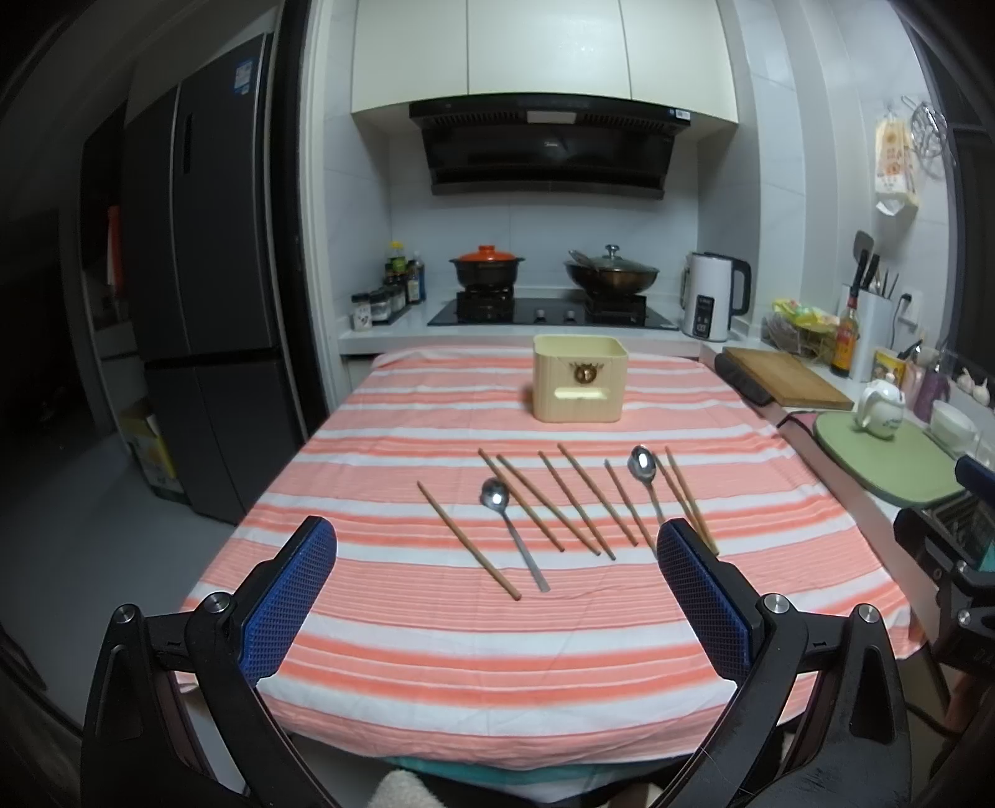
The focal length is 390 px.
The image puts the striped cloth at a depth of 0.28 m.
Looking through the camera, the pale chopstick near 495,573 is about 0.37 m away.
The small spoon near 495,495 and the box near 578,374 differ in depth, and the closer of them is the small spoon.
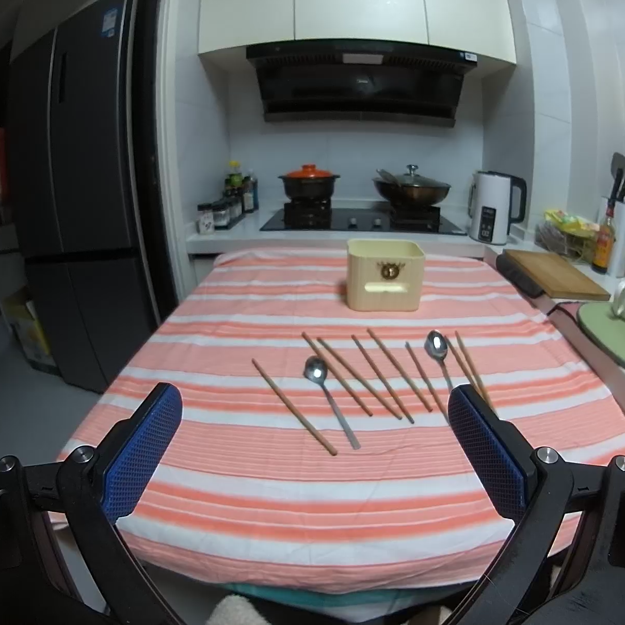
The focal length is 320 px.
The image puts the striped cloth at a depth of 0.29 m.
Looking through the camera, the box near 386,272 is about 0.64 m away.
The pale chopstick near 317,435 and the small spoon near 314,367 differ in depth, and the closer of them is the pale chopstick.
